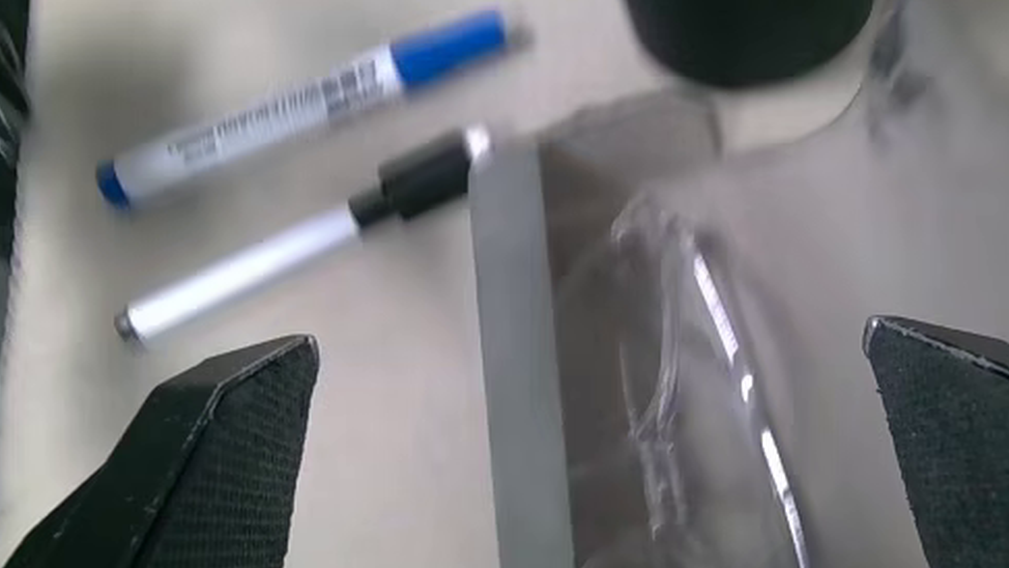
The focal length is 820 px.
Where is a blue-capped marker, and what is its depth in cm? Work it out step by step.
Position in the image: (415, 61)
Opposite edges: (101, 192), (508, 22)
Size in the image = sqrt((508 - 101)**2 + (192 - 22)**2) = 441 px
Physical size ~ 12.9 cm
Distance from the camera = focal length * physical size / size in the image = 820 * 12.9 / 441 = 24.0 cm
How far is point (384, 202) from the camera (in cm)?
20.7
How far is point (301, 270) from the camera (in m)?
0.216
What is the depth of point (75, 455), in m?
0.217
